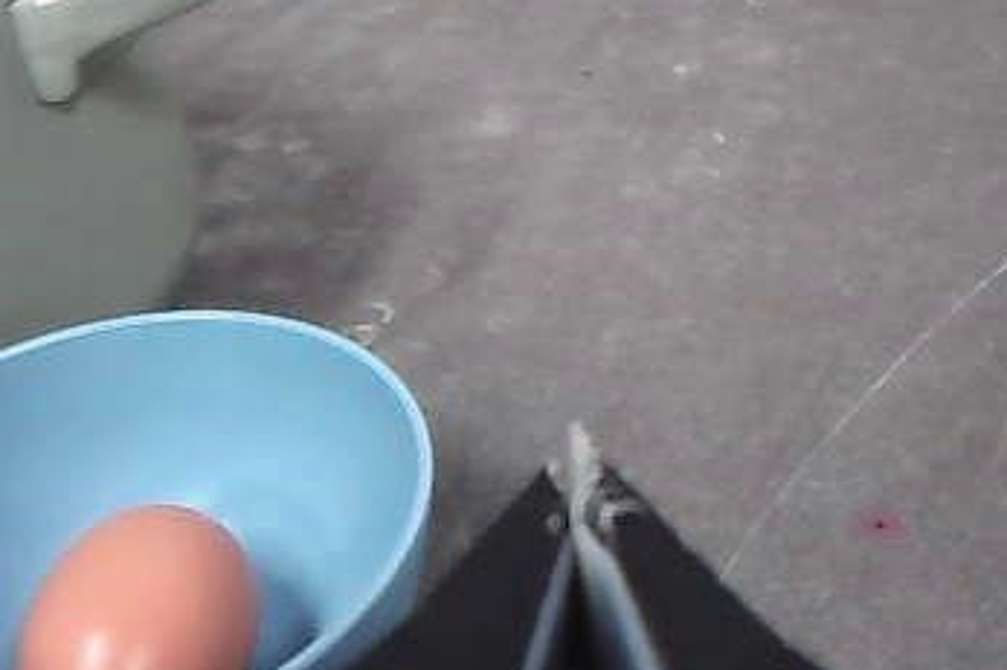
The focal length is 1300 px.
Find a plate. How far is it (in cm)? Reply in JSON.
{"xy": [329, 427], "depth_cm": 28.5}
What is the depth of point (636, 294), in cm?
39.4
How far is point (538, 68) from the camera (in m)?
0.540
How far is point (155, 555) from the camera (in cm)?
25.2
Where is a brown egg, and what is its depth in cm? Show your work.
Location: (143, 625)
Edge pixels: (21, 626), (259, 626)
Size in the image = 259 - 21 = 238 px
True size ≈ 4.3 cm
Depth = focal length * true size / size in the image = 1300 * 4.3 / 238 = 23.5 cm
